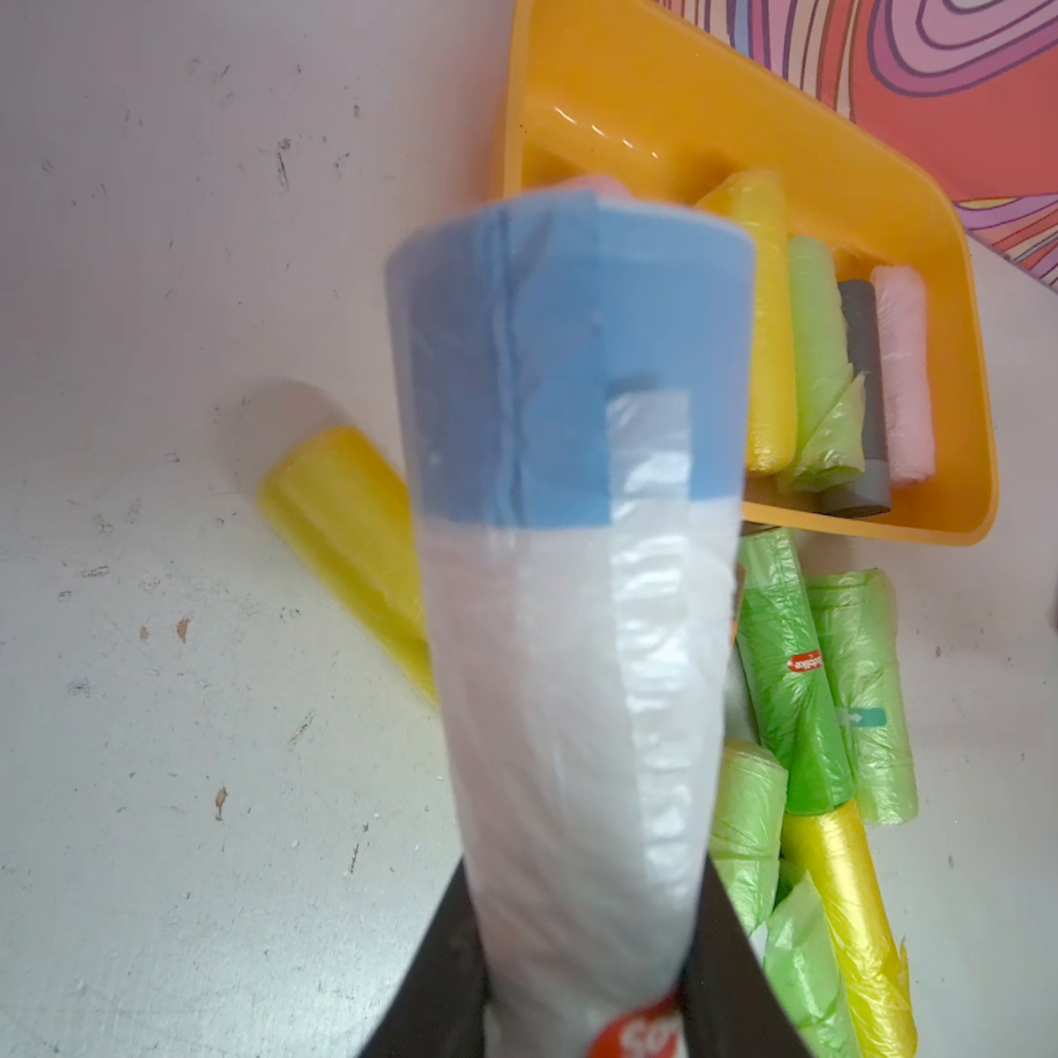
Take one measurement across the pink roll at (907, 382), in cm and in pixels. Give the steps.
True size ≈ 14.3 cm
Endpoints: (897, 266), (916, 483)
Size in pixels = √((916 − 897)² + (483 − 266)²) = 218 px
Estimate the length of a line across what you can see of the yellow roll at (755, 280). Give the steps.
True size ≈ 16.0 cm
Endpoints: (736, 174), (790, 463)
Size in pixels = √((790 − 736)² + (463 − 174)²) = 294 px
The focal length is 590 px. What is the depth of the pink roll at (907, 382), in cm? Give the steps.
Depth = focal length × true size / size in pixels = 590 × 14.3 / 218 = 38.7 cm
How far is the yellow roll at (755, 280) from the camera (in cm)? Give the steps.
Depth = focal length × true size / size in pixels = 590 × 16.0 / 294 = 32.1 cm
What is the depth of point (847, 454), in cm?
34.4
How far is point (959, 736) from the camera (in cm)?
44.2
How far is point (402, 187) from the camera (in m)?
0.30
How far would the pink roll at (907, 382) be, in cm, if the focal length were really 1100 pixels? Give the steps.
Depth = focal length × true size / size in pixels = 1100 × 14.3 / 218 = 72.2 cm
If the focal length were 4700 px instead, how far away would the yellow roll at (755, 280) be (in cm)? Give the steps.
Depth = focal length × true size / size in pixels = 4700 × 16.0 / 294 = 255.8 cm
